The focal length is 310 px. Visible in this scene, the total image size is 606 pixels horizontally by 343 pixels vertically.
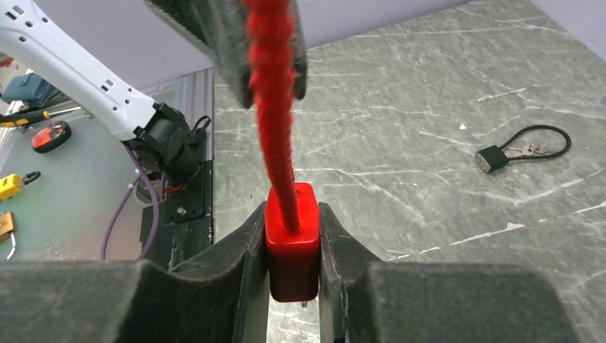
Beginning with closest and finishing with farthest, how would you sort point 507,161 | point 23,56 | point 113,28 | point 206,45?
point 206,45 < point 23,56 < point 507,161 < point 113,28

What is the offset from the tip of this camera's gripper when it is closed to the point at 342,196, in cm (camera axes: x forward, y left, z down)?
(33.6, -5.9, 2.2)

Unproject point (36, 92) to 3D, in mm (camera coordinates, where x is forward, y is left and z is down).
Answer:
(774, 686, -196)

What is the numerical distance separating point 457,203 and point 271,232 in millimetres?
408

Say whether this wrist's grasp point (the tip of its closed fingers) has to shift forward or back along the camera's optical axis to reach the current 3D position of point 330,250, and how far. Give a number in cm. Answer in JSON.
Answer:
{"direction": "back", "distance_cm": 6.1}

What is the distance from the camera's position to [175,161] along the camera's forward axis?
50.1cm

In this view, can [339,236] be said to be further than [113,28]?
No

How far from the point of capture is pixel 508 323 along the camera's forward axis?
30 mm

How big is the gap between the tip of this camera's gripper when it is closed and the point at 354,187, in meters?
0.350

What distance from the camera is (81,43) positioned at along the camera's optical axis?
63.6 cm

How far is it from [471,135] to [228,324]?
522 mm

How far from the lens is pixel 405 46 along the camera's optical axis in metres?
0.647

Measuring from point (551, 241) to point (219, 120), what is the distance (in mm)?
586

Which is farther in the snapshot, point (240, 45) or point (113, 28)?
point (113, 28)

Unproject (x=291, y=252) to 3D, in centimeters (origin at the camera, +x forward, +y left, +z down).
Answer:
(10.2, 0.6, 2.7)

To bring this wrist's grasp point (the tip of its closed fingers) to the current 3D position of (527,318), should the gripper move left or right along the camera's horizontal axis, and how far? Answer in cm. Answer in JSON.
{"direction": "right", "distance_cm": 2.7}

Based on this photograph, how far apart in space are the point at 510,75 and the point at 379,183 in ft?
1.049

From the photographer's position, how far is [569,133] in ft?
1.528

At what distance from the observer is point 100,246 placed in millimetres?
524

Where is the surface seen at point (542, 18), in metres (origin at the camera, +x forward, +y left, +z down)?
(0.611, -0.465, -0.301)

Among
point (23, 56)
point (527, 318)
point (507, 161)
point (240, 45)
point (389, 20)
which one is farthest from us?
point (389, 20)

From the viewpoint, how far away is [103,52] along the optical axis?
66.3 centimetres

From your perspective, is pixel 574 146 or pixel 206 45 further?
pixel 574 146

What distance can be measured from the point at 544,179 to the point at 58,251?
0.789m

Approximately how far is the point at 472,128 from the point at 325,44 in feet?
1.224

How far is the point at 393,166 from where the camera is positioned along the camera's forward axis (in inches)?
19.50

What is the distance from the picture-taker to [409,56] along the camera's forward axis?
62.8 cm
